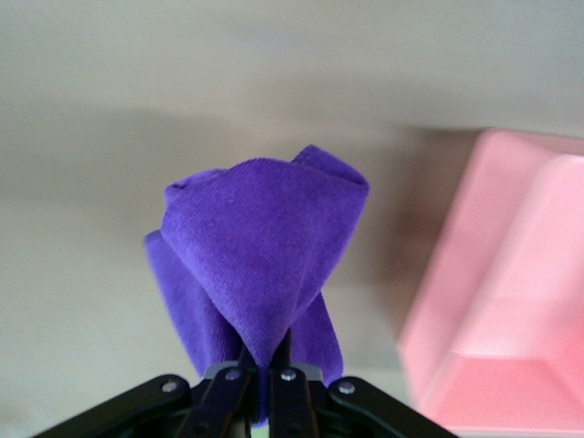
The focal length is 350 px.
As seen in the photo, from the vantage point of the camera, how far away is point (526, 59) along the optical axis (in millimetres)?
290

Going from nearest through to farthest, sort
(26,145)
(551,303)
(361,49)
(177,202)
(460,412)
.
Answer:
(177,202) < (361,49) < (26,145) < (460,412) < (551,303)

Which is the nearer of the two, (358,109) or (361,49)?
(361,49)

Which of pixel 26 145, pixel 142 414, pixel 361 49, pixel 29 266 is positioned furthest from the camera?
pixel 29 266

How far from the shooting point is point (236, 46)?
27.3 cm

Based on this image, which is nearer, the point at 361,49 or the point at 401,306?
the point at 361,49

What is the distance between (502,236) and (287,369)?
0.763ft

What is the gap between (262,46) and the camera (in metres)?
0.27

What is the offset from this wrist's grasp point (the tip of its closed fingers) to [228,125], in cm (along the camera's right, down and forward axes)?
(-4.6, -14.1, 13.9)

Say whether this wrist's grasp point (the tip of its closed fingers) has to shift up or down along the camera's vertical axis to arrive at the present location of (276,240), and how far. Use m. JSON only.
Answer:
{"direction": "up", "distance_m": 0.051}

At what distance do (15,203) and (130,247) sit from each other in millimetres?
108

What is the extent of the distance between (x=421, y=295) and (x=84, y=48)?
16.01 inches

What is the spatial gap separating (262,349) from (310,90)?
0.22 meters

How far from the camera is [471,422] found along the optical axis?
394 mm

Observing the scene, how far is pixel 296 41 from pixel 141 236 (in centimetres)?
23.3

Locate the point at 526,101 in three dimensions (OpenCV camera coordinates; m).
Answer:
(0.205, -0.105, 0.308)

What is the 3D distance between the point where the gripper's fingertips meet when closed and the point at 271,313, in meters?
0.03

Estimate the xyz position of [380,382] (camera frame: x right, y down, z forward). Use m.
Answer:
(0.121, 0.229, 0.496)

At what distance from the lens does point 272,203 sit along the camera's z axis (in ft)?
0.53

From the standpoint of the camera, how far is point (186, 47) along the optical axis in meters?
0.27

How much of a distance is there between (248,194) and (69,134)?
0.23 m

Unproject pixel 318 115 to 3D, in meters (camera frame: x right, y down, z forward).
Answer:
(0.021, -0.090, 0.303)

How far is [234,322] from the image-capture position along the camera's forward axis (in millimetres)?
146

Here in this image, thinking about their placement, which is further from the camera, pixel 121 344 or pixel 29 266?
pixel 121 344

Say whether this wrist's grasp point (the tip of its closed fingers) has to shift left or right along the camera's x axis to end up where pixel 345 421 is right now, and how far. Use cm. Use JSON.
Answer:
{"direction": "right", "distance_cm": 2.6}

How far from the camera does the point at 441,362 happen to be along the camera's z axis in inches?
13.74

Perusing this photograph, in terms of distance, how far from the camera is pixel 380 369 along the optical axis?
48.1 cm
